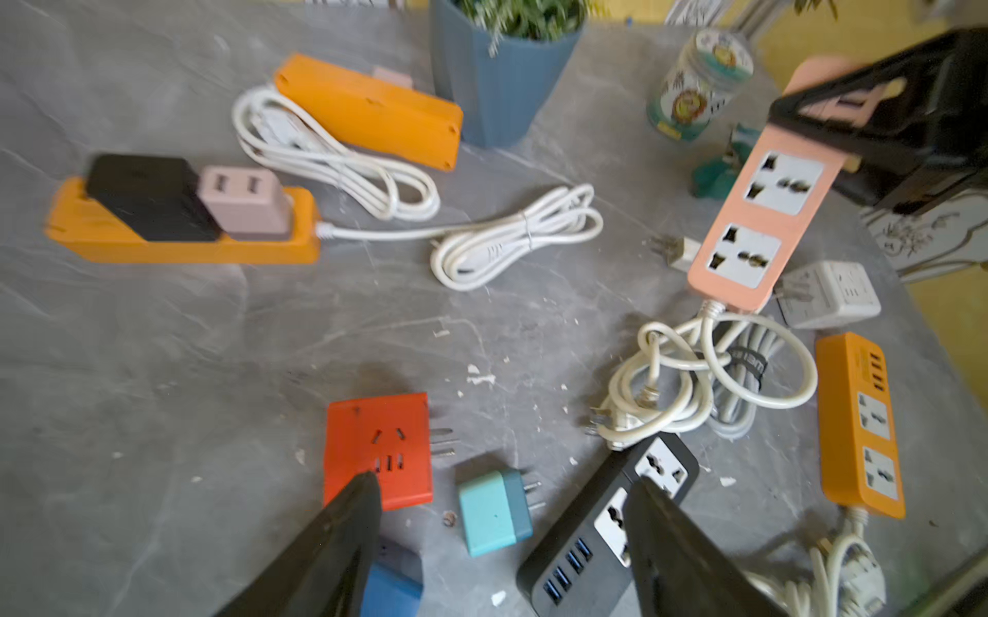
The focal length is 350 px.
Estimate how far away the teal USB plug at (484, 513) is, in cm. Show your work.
Physical size ≈ 4.6 cm
Edge pixels: (461, 519), (528, 504)
Size in the image = sqrt((528 - 461)^2 + (519 - 504)^2) = 69 px
Depth = focal length * physical size / size in the image = 350 * 4.6 / 69 = 23.3 cm
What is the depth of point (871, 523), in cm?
32.4
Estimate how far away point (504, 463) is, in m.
0.269
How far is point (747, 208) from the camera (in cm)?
23.0
